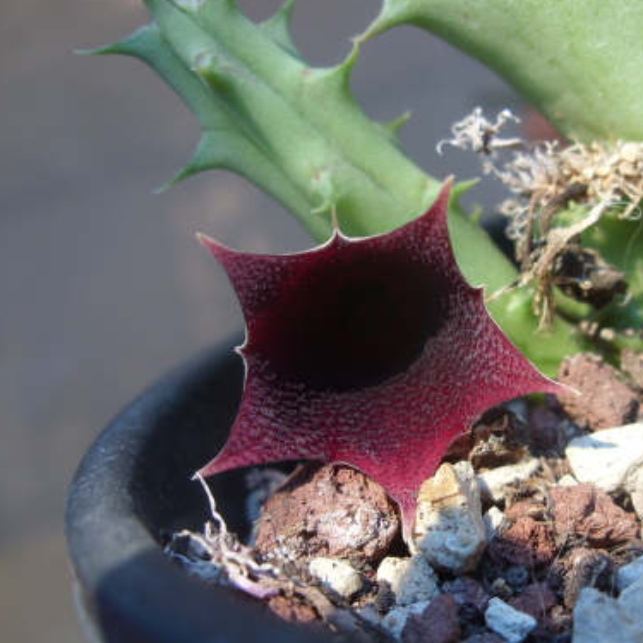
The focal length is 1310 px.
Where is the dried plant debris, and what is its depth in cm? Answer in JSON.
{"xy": [559, 204], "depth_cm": 10.7}
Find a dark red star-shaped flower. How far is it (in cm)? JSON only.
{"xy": [366, 355], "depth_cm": 10.1}
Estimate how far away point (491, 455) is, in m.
0.104
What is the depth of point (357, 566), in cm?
9.8
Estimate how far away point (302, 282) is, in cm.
9.4
